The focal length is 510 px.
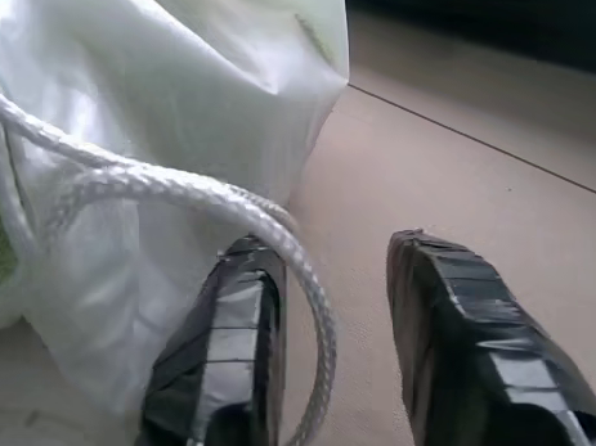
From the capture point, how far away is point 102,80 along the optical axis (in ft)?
0.296

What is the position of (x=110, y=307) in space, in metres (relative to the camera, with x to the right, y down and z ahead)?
(-0.031, 0.014, 0.084)

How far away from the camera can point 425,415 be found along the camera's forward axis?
7.3cm

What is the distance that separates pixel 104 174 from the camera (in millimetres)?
75

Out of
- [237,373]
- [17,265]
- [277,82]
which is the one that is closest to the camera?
[237,373]

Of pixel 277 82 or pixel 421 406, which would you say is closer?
pixel 421 406

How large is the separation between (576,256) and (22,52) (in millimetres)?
131

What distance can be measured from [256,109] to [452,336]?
0.213 feet

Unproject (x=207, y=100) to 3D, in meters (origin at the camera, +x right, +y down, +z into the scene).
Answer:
(-0.018, -0.025, 0.103)

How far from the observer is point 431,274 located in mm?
77

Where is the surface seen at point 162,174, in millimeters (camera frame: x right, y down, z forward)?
(-20, -7, 76)

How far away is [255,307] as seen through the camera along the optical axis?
0.068 meters

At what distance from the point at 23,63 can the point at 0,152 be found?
15 mm

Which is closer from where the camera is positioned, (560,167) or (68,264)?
(68,264)

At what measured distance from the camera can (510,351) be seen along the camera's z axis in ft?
0.203

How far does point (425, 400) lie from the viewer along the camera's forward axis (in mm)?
73

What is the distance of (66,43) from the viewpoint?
8.5 cm

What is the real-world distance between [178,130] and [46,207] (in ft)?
0.116

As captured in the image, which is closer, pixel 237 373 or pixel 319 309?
pixel 237 373

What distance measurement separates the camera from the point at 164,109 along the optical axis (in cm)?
10.0

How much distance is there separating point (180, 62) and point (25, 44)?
1.10 inches

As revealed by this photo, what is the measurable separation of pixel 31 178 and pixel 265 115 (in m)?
0.052

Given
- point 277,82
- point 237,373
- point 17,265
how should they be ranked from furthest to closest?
point 277,82 > point 17,265 > point 237,373
